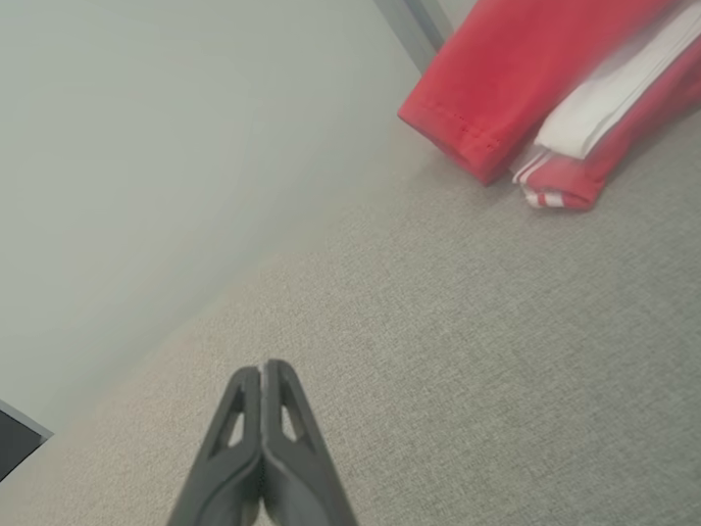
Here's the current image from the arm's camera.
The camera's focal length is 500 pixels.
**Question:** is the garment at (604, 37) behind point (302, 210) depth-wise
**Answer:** no

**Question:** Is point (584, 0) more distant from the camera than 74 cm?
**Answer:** no

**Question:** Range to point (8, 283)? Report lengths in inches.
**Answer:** 31.0 in

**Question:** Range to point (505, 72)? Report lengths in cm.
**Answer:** 33.0 cm

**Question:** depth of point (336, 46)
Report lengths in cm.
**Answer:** 75.6 cm

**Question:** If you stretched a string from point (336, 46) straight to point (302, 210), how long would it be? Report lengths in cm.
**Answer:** 23.9 cm

